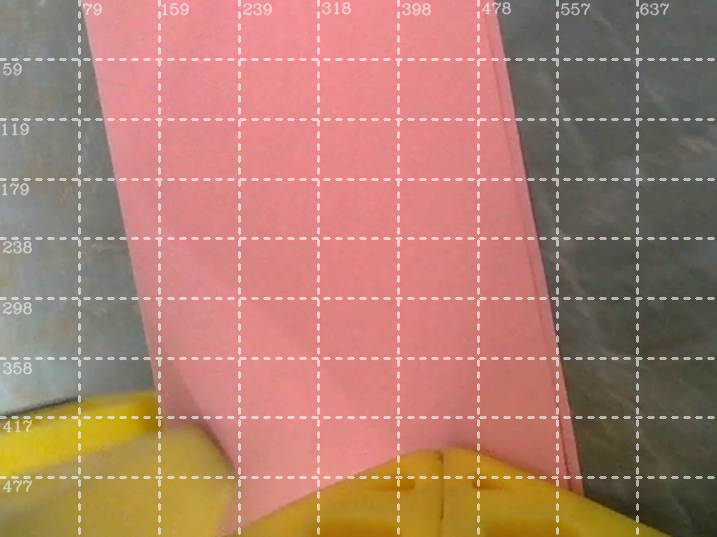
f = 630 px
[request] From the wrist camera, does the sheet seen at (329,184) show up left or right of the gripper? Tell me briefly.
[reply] My answer: left.
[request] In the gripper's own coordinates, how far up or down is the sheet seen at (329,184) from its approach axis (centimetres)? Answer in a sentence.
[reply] Moving 3.8 cm up aligns it.
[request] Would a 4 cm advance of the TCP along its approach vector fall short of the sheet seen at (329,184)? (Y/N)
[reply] N
